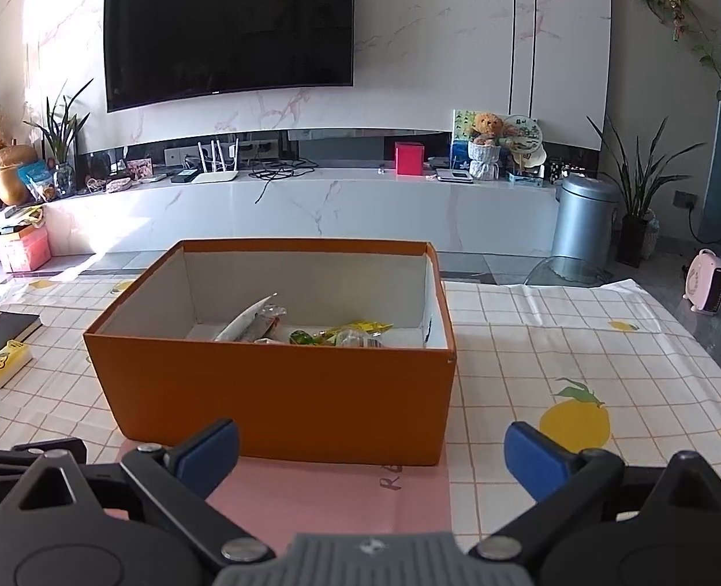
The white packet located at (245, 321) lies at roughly 38.1 cm from the camera.
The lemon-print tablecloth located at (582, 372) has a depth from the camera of 43.3 cm.
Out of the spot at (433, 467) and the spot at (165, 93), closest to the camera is the spot at (433, 467).
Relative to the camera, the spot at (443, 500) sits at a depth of 29.5 cm.
